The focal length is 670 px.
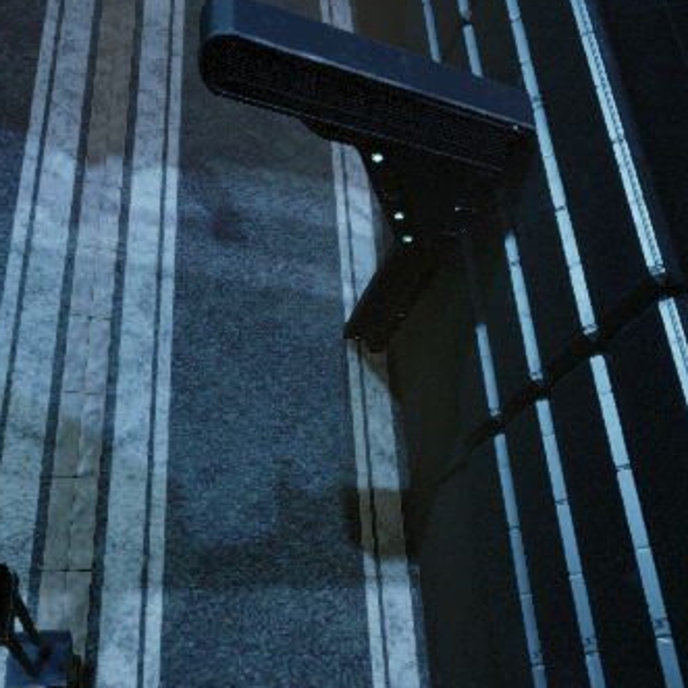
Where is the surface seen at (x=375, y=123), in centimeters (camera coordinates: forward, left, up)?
(775, -39, 232)

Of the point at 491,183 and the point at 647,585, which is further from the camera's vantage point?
the point at 491,183

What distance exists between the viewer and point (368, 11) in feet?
51.6

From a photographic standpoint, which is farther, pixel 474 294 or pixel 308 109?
pixel 474 294

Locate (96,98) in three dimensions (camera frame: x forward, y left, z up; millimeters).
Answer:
(12641, 4046, 3960)

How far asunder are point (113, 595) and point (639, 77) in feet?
27.3

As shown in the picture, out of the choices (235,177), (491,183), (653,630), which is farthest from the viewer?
(235,177)

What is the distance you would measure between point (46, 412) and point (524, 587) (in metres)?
6.71

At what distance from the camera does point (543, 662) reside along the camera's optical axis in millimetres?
6322

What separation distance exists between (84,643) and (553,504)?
5851 millimetres

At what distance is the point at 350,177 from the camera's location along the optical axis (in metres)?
13.8

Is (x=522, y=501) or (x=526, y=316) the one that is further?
(x=526, y=316)

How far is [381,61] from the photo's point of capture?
7425 mm

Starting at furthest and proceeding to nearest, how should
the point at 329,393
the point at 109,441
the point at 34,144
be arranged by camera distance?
the point at 34,144 → the point at 329,393 → the point at 109,441

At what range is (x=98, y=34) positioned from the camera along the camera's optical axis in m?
13.5

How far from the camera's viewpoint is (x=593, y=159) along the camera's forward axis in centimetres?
676

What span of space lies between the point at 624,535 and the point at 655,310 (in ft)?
6.44

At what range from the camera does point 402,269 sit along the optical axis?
1019 cm

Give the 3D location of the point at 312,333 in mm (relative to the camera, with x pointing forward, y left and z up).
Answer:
(11510, 468, 96)

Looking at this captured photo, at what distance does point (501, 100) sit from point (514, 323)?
96.6 inches

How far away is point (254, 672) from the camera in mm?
8321

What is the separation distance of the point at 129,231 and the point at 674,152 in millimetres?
8337

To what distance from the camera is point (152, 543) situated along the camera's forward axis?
8870mm
